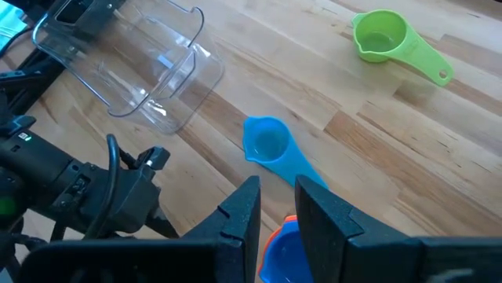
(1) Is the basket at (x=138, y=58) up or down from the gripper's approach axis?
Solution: up
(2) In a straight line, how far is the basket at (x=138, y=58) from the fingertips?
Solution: 44.7 centimeters
